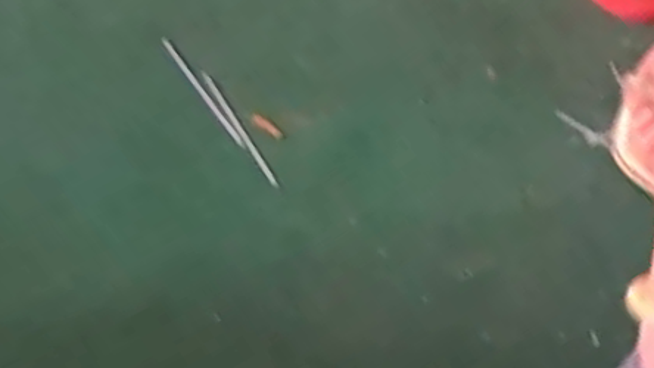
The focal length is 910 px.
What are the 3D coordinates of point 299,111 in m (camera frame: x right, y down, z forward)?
(-0.023, -0.062, 0.771)

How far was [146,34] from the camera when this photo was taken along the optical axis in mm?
780

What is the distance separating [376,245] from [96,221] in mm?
225

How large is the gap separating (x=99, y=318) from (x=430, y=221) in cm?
27.4

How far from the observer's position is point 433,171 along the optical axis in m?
0.762

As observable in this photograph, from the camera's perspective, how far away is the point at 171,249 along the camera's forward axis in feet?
2.384

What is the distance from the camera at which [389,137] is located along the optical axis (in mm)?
768

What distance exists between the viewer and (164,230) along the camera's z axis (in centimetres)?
73.2

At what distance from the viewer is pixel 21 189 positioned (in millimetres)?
730

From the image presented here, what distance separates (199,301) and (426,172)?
214 millimetres

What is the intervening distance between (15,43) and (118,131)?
0.364ft

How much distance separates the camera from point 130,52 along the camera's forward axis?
774 mm

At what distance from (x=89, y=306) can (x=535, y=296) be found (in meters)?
0.348

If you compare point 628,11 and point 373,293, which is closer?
point 373,293

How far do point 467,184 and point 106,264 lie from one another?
0.983ft

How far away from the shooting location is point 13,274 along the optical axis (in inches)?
28.25

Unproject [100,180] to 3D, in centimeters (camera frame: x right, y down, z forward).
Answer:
(-18.4, -0.3, 74.2)

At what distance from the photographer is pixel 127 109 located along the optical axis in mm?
758

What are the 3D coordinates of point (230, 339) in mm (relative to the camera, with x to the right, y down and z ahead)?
(-75, 121, 710)
